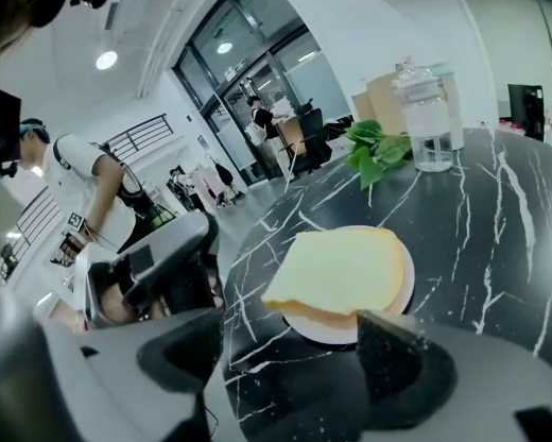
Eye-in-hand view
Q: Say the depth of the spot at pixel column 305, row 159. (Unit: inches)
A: 83.1 in
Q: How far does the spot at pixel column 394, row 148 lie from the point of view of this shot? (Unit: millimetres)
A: 274 mm
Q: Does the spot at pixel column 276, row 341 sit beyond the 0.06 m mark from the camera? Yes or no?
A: yes
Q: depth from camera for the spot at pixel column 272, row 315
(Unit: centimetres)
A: 17.6 cm
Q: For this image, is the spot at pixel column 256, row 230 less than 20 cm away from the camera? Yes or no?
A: no
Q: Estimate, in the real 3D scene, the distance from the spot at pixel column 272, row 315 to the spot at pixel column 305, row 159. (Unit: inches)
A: 86.2 in
